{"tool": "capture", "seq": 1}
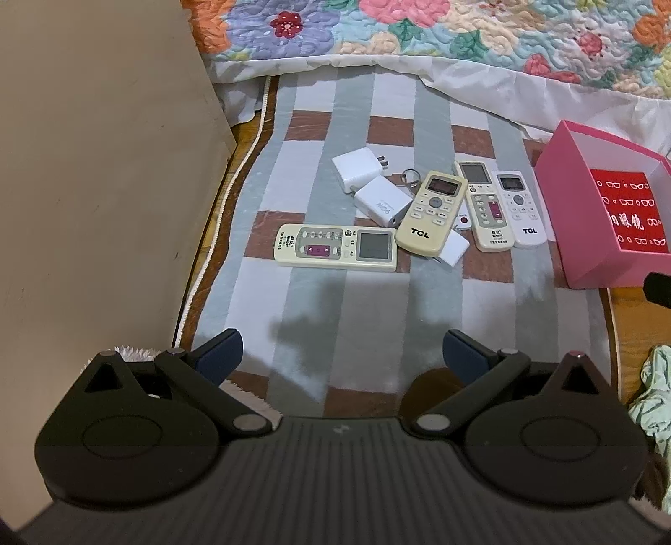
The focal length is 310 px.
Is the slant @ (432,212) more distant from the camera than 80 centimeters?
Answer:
Nope.
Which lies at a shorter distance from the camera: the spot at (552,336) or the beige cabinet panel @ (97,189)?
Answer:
The beige cabinet panel @ (97,189).
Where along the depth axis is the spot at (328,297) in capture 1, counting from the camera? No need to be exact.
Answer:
35 centimeters.
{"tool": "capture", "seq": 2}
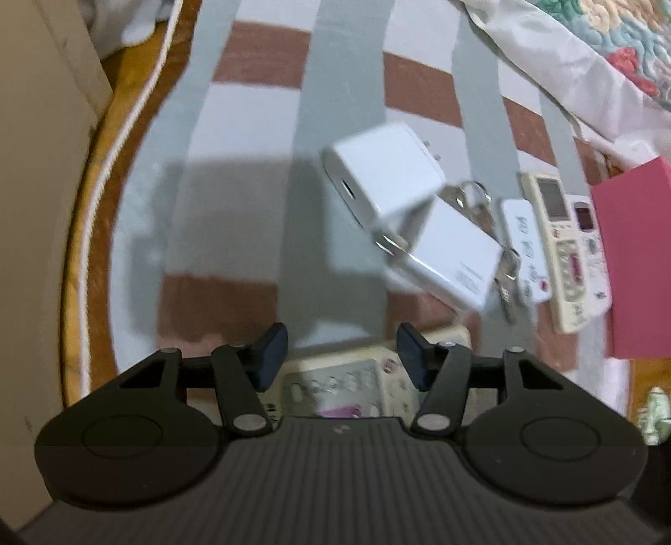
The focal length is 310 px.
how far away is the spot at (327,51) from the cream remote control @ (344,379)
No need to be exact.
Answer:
23 centimeters.
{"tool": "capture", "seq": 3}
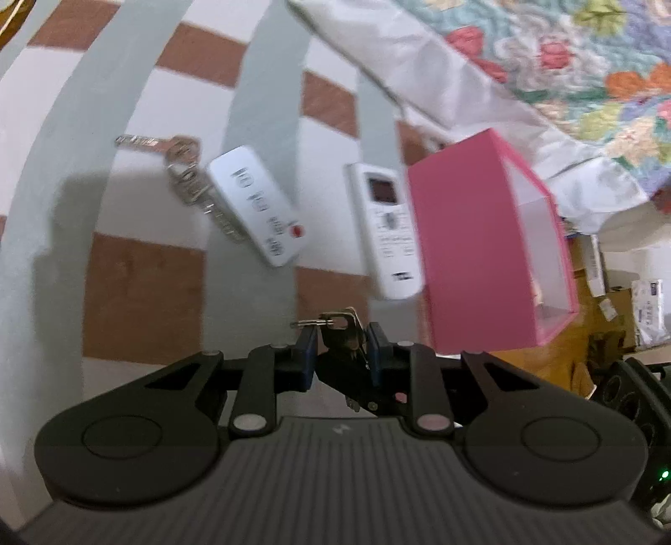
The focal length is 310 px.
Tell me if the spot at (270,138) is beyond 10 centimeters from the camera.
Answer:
Yep.
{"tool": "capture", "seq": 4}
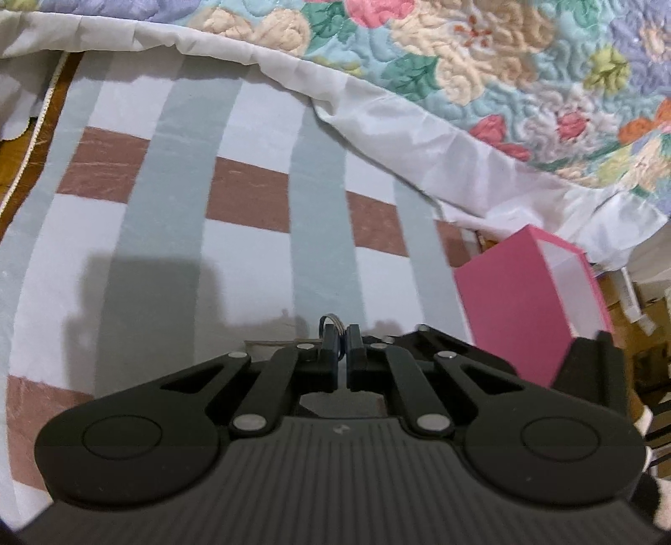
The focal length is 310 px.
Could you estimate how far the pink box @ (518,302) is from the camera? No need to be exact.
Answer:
27 centimeters.
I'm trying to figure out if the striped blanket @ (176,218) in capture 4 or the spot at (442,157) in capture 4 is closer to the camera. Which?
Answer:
The striped blanket @ (176,218) in capture 4.
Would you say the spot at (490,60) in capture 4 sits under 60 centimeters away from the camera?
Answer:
Yep.
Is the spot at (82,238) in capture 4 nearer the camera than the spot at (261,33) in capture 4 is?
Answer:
Yep.
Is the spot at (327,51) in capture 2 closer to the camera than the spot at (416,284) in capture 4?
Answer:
Yep.
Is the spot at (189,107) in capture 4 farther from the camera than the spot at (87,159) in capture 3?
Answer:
Yep.
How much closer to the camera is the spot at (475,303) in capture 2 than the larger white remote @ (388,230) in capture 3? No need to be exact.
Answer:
10 centimeters.
